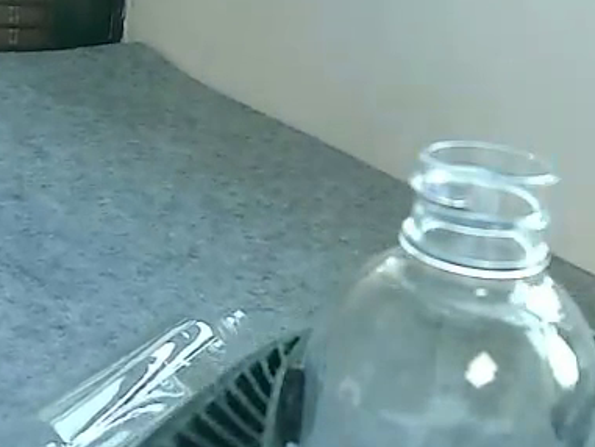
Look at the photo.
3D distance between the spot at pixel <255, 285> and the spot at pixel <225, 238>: 2.1 inches.
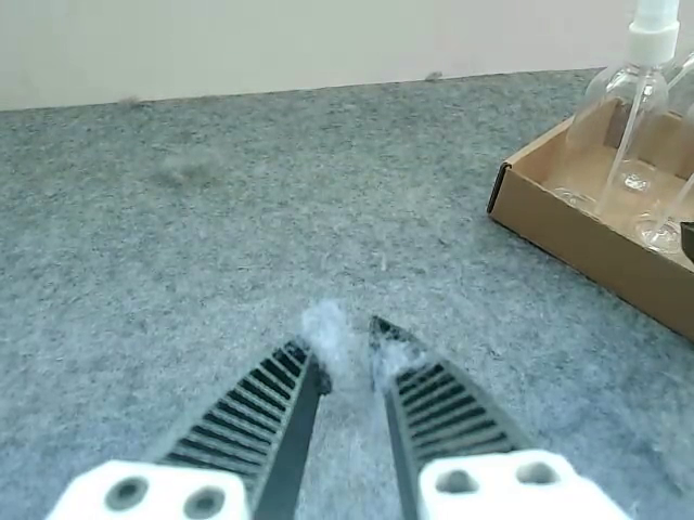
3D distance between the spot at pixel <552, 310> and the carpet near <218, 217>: 8.0 inches.
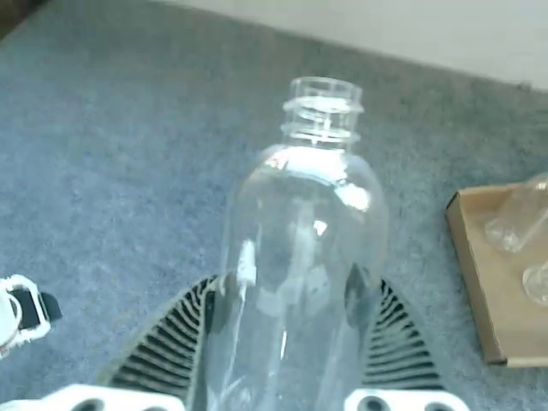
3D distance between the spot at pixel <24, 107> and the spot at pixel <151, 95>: 7.1 inches.
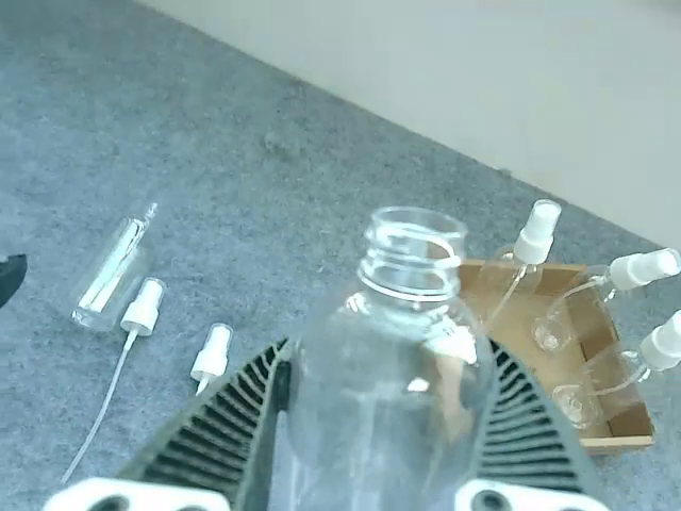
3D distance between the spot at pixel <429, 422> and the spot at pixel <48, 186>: 17.5 inches.
